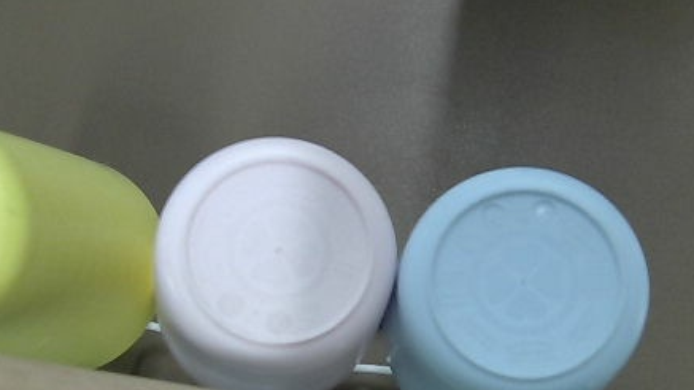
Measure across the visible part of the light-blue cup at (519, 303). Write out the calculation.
True size ~ 5.7 cm
Endpoints: (399, 274), (640, 332)
Size in pixels = sqrt((640 - 399)**2 + (332 - 274)**2) = 248 px
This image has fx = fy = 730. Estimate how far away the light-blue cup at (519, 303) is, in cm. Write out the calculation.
Distance from the camera = focal length * true size / size in pixels = 730 * 5.7 / 248 = 16.8 cm
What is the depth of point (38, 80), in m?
0.362
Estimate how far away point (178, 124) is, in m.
0.356
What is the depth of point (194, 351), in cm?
17.4
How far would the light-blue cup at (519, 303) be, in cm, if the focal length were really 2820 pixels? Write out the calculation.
Distance from the camera = focal length * true size / size in pixels = 2820 * 5.7 / 248 = 64.8 cm
